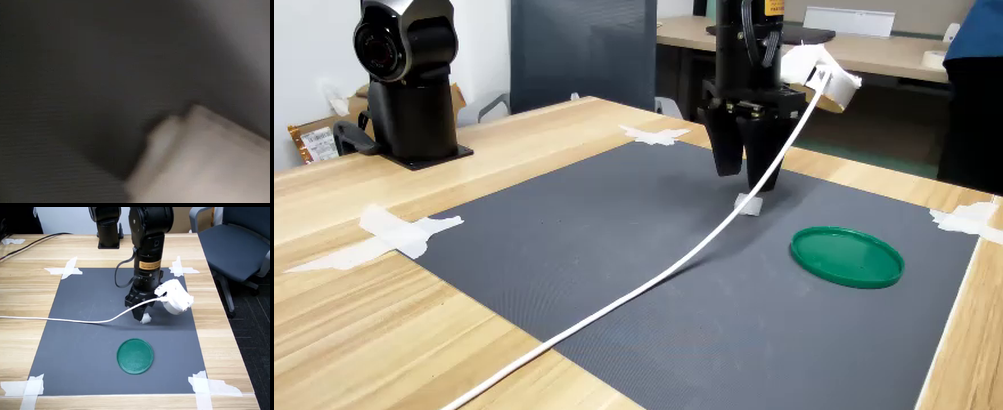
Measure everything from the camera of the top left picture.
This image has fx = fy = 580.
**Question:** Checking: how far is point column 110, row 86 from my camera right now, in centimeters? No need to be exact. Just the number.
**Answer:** 12

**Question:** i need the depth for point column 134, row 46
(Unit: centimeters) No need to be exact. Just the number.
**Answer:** 11

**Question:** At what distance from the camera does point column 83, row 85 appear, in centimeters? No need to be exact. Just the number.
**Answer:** 12

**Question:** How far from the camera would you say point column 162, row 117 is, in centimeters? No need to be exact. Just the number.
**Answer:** 12

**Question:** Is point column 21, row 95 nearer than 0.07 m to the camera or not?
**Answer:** No.

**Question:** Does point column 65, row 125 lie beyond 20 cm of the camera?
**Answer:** No.

